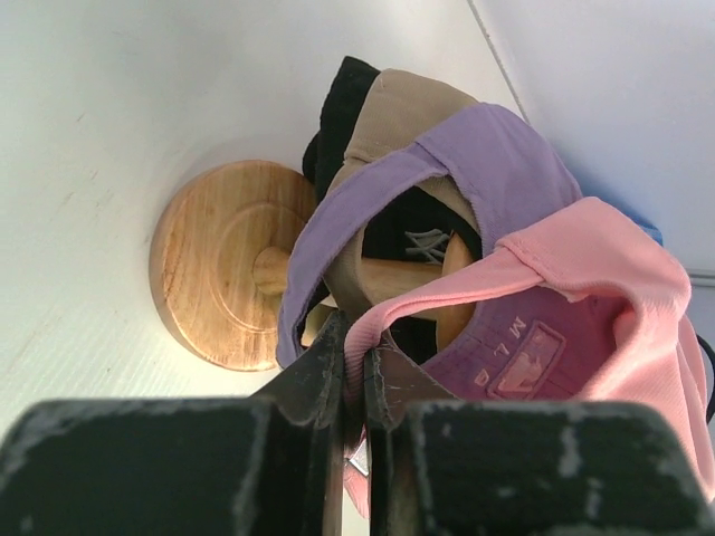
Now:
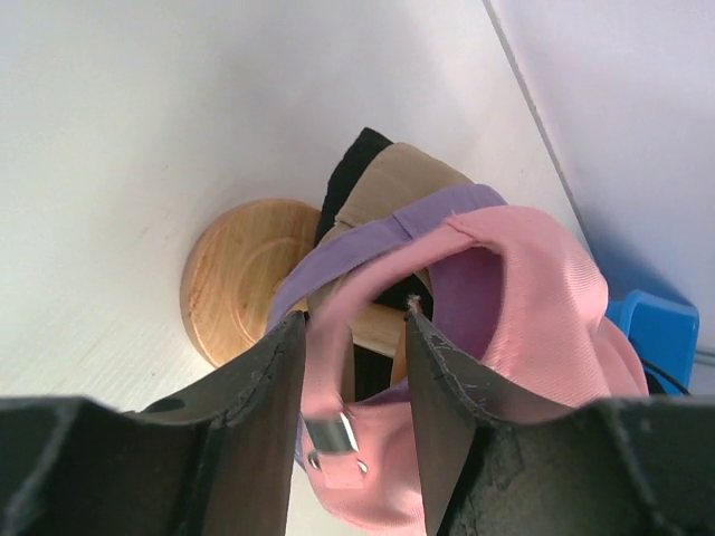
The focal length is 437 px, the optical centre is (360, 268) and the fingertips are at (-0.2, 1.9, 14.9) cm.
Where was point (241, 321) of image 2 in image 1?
[225, 301]
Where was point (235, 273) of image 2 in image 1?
[210, 248]
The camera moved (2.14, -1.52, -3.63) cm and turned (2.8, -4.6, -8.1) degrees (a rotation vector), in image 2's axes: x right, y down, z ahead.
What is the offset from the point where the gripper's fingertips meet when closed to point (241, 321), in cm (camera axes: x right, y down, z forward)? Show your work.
Match in image 1: (225, 301)
Lens distortion: small
Corrected for the turn = (225, 301) rotated by (-2.8, 4.6, 8.1) degrees = (257, 305)
Shift in x = 257 - 241 = 16 px
Pixels from centre = 257 - 360 = -103 px
Depth = (focal length * move right - pixels from centre * move ahead) / shift = (437 * 2.14 - (-103) * (-3.63)) / 16 = (935.18 - 373.89) / 16 = 561.29 / 16 = 35.1 cm
Right of the camera = (x - centre x) * depth / focal length = (241 - 360) * 35.1 / 437 = -9.6 cm
Down from the camera = (y - centre y) * depth / focal length = (321 - 268) * 35.1 / 437 = 4.3 cm
From the fingertips = (right, down, depth) - fingertips = (-9.6, 4.3, 35.1) - (-0.2, 1.9, 14.9) = (-9.4, 2.4, 20.2) cm
Between the fingers? no
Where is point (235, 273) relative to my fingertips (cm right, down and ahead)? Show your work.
Match in image 1: (210, 248)
Lens distortion: small
Corrected for the turn = (210, 248) rotated by (-2.8, 4.6, 8.1) degrees = (251, 252)
Shift in y = 252 - 273 = -21 px
Pixels from centre = 252 - 268 = -16 px
Depth = (focal length * move down - pixels from centre * move ahead) / shift = (437 * (-1.52) - (-16) * (-3.63)) / (-21) = (-664.24 - 58.08) / (-21) = -722.32 / (-21) = 34.4 cm
Right of the camera = (x - centre x) * depth / focal length = (235 - 360) * 34.4 / 437 = -9.8 cm
Down from the camera = (y - centre y) * depth / focal length = (273 - 268) * 34.4 / 437 = 0.4 cm
From the fingertips = (right, down, depth) - fingertips = (-9.8, 0.4, 34.4) - (-0.2, 1.9, 14.9) = (-9.6, -1.5, 19.5) cm
Between the fingers? no
